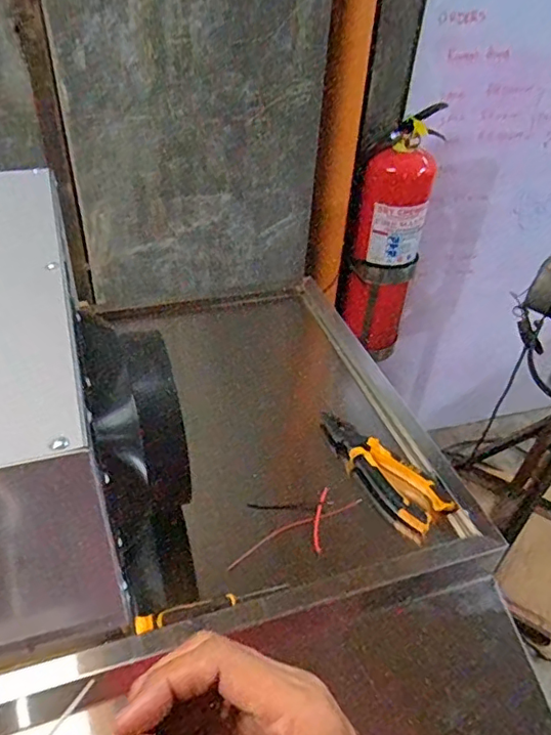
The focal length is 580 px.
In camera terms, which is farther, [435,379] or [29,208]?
[435,379]

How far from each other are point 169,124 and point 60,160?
0.808 feet

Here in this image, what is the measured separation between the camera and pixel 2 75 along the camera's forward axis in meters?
1.025

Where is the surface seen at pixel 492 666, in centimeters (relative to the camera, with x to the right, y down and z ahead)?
(19.4, 26.9, 51.6)

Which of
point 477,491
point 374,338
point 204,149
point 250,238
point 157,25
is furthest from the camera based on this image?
point 477,491

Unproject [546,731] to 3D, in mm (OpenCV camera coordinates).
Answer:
(231, 311, 492)

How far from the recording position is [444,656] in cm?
52.2

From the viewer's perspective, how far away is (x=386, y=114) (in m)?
1.302

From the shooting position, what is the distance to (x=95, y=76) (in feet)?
3.064

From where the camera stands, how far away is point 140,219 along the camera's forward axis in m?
1.104

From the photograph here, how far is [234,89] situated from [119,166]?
25.0 cm

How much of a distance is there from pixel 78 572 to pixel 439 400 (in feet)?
5.597

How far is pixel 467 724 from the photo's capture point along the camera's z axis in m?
0.497

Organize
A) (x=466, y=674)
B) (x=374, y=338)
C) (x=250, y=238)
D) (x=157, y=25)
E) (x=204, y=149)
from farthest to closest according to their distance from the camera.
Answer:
(x=374, y=338), (x=250, y=238), (x=204, y=149), (x=157, y=25), (x=466, y=674)

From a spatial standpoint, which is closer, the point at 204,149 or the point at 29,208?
the point at 29,208

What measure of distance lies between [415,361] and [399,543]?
4.813ft

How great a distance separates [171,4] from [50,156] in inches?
14.81

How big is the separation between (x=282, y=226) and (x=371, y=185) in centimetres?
30.4

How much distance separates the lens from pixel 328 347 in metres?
0.770

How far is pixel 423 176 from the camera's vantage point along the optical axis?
54.21 inches

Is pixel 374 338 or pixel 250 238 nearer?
pixel 250 238

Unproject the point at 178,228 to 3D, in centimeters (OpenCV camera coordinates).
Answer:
(-19.3, -27.6, 114.5)

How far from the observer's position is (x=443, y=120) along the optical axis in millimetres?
1588
